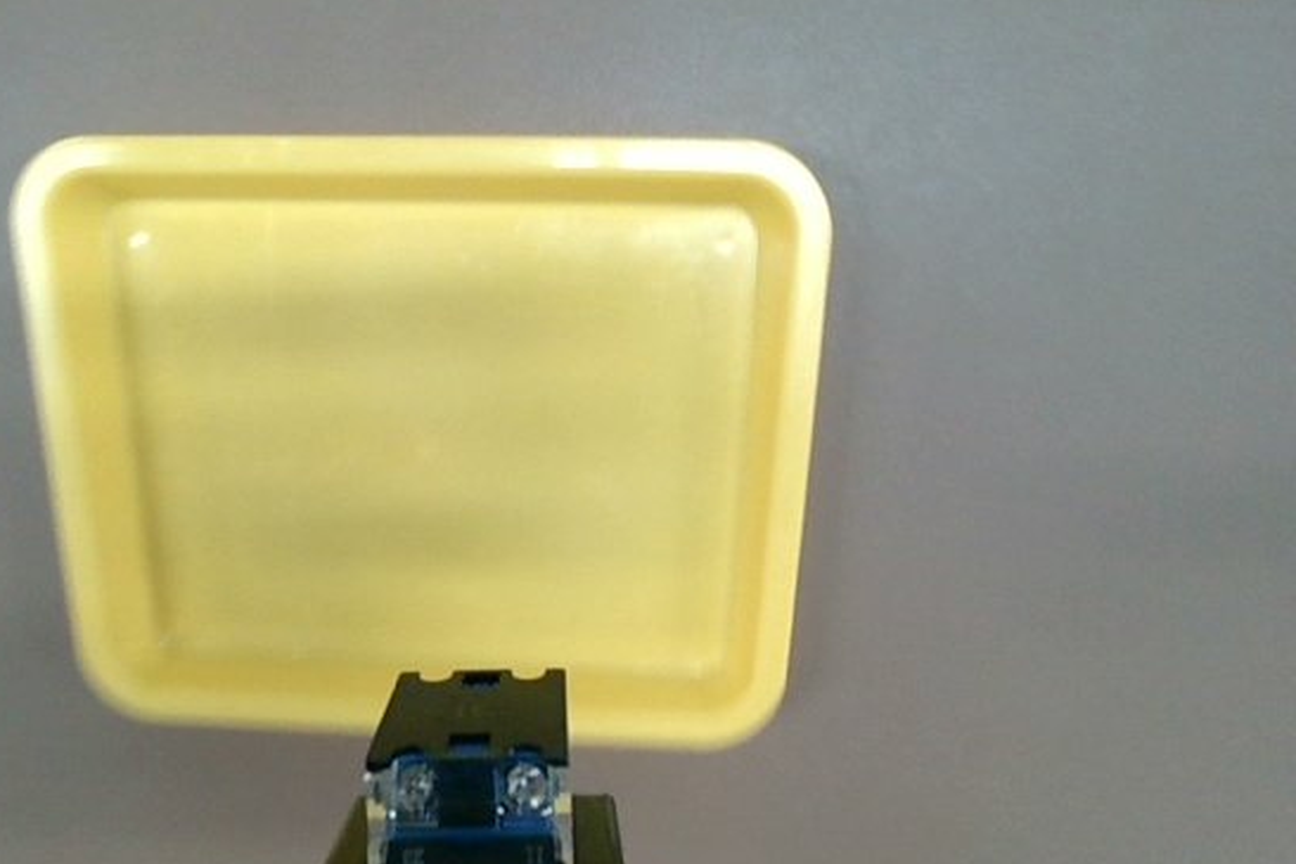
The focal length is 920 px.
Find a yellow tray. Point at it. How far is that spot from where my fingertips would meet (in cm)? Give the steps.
Where the fingertips would meet: at (483, 846), depth ≈ 16.4 cm
Yellow tray: at (399, 403), depth ≈ 41.5 cm
Forward = object depth − fingertip depth = 41.5 − 16.4 = 25.1 cm
Right of the fingertips ≈ -5.4 cm
Down from the fingertips ≈ -10.9 cm
Total distance = √(forward² + right² + down²) = √(25.1² + (-5.4)² + (-10.9)²) = 27.9 cm
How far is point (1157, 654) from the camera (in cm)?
42.1
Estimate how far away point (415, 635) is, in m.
0.449
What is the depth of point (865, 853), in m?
0.465
